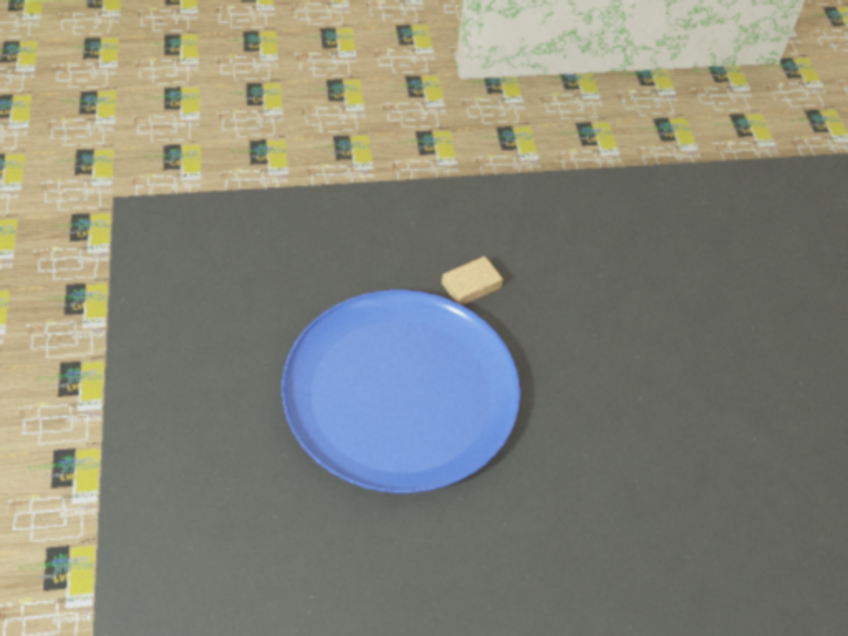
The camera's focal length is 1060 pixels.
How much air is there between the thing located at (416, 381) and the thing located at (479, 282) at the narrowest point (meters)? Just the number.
0.011
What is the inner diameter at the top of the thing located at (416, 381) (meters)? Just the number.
0.238
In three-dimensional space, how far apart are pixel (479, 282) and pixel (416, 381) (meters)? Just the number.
0.141
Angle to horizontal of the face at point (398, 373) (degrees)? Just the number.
0
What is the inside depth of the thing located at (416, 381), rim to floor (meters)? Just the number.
0.016
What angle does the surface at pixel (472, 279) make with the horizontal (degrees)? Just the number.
0
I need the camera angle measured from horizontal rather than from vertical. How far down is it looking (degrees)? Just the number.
54
